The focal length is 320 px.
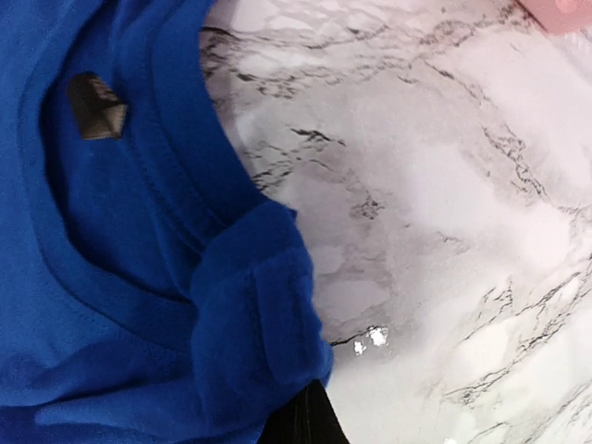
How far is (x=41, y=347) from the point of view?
0.305ft

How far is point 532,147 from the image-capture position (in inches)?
4.03

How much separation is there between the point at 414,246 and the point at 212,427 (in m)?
0.09

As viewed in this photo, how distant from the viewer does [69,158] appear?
0.288 feet

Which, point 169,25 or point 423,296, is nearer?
point 169,25

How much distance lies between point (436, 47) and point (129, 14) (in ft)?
0.35

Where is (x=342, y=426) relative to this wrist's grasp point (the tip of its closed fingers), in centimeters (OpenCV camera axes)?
(1.7, 3.1, 1.6)

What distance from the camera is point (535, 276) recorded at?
0.11 m

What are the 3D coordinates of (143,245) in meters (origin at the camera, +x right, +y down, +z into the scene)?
(-0.049, 0.008, 0.092)

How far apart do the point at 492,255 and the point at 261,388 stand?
0.10m

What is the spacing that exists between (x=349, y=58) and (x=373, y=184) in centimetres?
4.3

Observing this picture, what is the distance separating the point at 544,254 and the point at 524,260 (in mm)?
14

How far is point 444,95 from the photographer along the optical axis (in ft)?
0.32

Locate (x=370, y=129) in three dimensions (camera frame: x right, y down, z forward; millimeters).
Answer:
(24, -29, 97)

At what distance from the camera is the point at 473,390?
0.11 m

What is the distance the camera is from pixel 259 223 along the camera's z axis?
90 mm

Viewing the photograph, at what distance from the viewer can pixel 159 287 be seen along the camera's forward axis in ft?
0.31

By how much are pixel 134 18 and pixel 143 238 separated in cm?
7.5

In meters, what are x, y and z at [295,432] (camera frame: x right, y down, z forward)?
(0.000, 0.048, 0.060)

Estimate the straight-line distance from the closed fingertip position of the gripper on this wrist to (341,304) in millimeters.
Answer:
30

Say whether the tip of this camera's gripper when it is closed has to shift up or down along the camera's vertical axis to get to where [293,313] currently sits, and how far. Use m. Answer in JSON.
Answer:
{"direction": "up", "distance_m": 0.027}

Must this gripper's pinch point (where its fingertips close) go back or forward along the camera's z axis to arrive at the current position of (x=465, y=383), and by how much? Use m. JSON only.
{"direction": "forward", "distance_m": 0.019}

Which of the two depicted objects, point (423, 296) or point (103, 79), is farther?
point (423, 296)

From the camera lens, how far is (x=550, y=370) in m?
0.12
